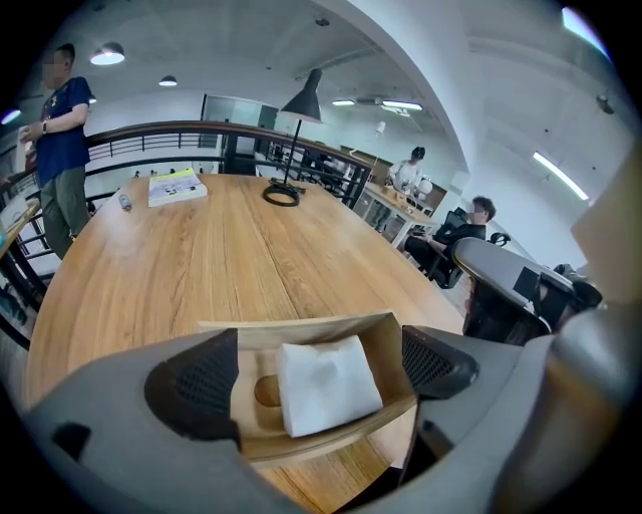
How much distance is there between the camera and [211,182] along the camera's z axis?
0.501m

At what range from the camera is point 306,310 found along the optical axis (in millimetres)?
245

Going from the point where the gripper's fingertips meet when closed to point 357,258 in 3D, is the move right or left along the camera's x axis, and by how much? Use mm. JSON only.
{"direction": "right", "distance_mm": 97}

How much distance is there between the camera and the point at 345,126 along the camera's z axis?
529.9cm

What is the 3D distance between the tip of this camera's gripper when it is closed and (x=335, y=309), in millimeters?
162

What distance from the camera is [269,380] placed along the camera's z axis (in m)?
0.150

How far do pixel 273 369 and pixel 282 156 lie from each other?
15.488 feet

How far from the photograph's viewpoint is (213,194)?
1.425 ft

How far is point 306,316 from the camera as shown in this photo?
0.777 ft

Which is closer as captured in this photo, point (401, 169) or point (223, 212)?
point (223, 212)

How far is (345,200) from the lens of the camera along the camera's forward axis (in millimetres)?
1785

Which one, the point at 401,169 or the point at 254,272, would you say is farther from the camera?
the point at 401,169

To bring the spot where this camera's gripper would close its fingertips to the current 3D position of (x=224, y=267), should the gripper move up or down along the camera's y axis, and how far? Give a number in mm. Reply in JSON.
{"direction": "up", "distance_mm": 33}

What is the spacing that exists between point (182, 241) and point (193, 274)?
0.103 m

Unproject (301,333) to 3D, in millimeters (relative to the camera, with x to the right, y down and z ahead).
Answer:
(-21, 87, 160)

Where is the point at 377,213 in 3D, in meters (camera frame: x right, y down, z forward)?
(1.041, -0.774, 2.585)

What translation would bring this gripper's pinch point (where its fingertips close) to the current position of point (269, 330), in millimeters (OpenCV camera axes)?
(-58, 20, 28)

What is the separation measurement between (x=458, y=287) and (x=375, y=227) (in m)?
2.271

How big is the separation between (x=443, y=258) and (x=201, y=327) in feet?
5.273

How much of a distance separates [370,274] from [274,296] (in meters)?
0.248

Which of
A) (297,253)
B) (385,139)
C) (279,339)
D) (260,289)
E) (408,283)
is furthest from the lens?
(385,139)

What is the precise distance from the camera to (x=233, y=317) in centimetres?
19.4

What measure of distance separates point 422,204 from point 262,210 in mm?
4602

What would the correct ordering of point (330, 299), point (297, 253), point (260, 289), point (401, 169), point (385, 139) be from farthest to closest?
point (385, 139) → point (401, 169) → point (297, 253) → point (330, 299) → point (260, 289)

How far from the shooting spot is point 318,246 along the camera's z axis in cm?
39.7

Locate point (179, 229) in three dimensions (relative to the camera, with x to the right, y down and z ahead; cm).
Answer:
(-32.4, -6.2, 27.4)

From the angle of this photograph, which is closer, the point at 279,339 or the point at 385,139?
the point at 279,339
